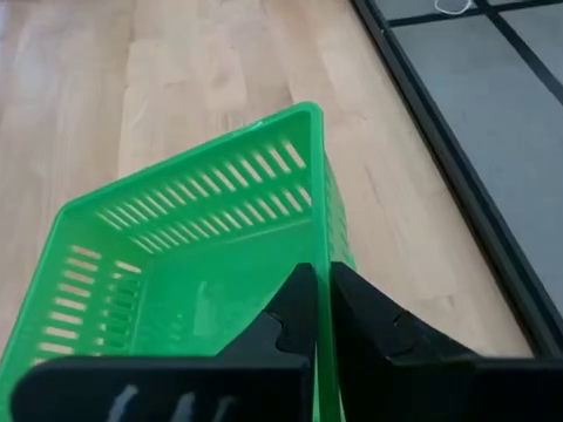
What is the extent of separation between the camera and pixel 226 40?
0.522m

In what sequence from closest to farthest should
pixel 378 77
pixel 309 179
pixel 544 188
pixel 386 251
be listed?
pixel 309 179 < pixel 386 251 < pixel 378 77 < pixel 544 188

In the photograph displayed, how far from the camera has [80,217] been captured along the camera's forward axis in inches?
8.03

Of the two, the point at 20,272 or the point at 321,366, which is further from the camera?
the point at 20,272

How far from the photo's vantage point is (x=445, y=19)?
1917 mm

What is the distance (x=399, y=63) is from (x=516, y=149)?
116.2 cm

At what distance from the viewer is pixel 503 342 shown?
262 millimetres

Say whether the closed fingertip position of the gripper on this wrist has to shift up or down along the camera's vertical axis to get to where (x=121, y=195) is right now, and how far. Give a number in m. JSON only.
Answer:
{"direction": "up", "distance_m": 0.027}

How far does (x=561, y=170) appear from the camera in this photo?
1.295m

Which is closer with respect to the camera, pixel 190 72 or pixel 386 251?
pixel 386 251

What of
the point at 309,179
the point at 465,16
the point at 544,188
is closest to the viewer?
the point at 309,179

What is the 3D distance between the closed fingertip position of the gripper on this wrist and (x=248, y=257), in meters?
0.092

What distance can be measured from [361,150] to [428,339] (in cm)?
33.3

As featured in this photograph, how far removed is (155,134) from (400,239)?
28.1cm

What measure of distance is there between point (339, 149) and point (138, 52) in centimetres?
32.8

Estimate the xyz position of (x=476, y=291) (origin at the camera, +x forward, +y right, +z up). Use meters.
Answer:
(0.286, 0.149, -0.061)

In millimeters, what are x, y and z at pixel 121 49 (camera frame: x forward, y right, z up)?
(526, -223, 225)

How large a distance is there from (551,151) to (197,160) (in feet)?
5.111

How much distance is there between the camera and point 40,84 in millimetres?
489

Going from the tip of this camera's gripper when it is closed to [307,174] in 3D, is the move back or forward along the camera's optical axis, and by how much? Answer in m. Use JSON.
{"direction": "forward", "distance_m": 0.066}

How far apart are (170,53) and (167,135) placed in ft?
0.540

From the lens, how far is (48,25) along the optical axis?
0.582 m

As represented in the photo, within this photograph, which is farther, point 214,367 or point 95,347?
point 95,347

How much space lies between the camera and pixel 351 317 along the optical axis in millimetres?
74

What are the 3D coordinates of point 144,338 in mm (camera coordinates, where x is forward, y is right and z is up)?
(201, -73, -68)

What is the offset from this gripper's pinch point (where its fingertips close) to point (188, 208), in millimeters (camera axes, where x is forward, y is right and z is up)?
(91, -60, 20)

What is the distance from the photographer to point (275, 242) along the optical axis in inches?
7.65
